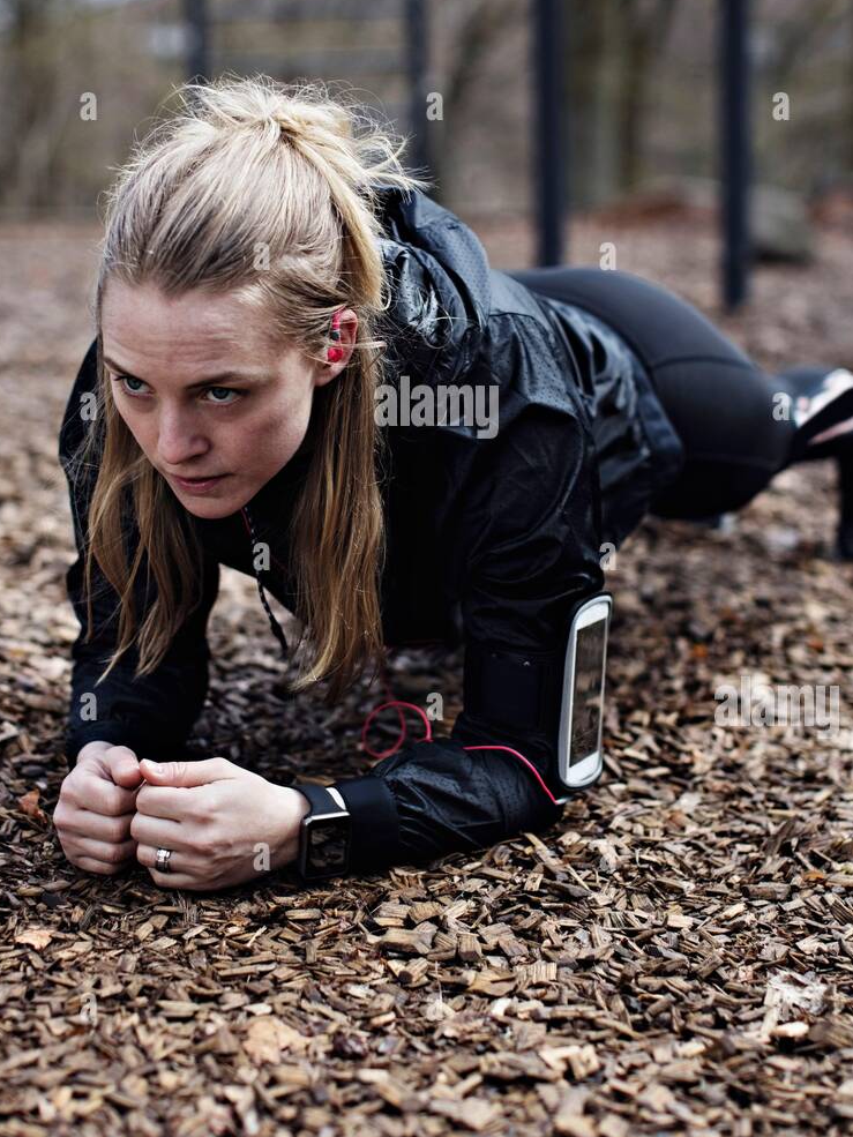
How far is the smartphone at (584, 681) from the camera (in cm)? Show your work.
Edges: (589, 600), (578, 791)
Real size across the view ≈ 27.8 cm
Size in pixels = √((589 - 578)² + (791 - 600)²) = 191 px
Focal length ≈ 1410 px
Distance = focal length · real size / size in pixels = 1410 · 27.8 / 191 = 205.2 cm
